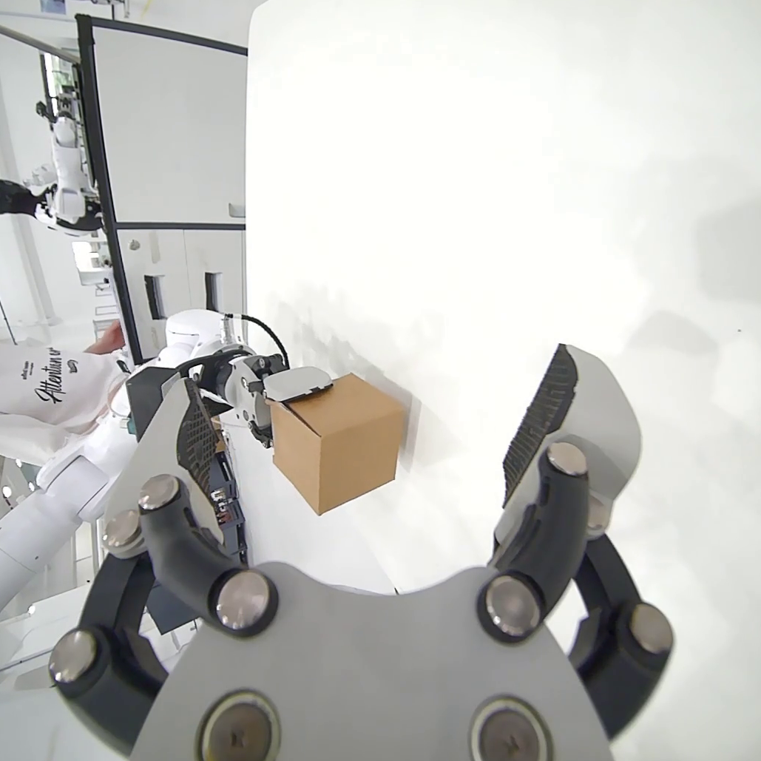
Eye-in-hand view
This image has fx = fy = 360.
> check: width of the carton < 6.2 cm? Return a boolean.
false
